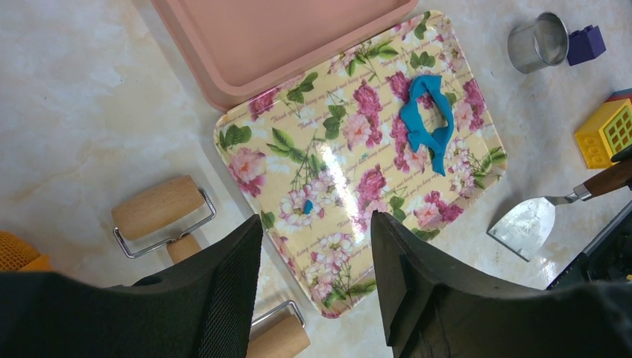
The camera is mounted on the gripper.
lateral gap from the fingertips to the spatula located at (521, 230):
25.3 cm right
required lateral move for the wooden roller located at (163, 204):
left
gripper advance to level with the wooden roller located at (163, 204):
5.6 cm
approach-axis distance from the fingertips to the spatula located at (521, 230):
13.0 cm
